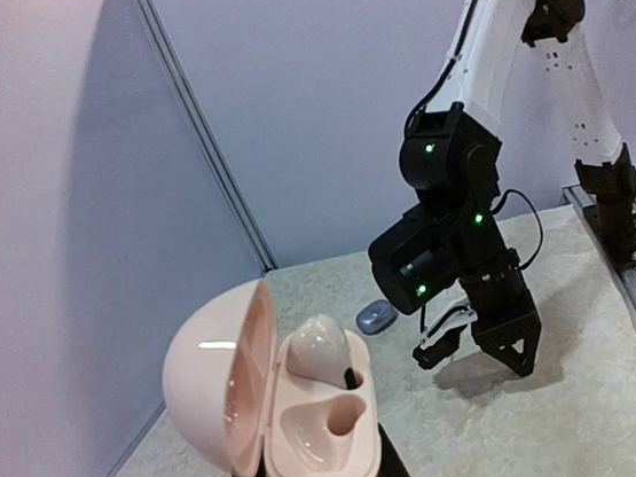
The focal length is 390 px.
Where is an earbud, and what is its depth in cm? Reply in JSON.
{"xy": [318, 356], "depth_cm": 7.7}
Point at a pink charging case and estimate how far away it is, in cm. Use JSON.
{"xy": [307, 461], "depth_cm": 6.1}
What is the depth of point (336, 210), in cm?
89.2
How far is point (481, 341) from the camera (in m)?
0.339
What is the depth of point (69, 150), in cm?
57.2
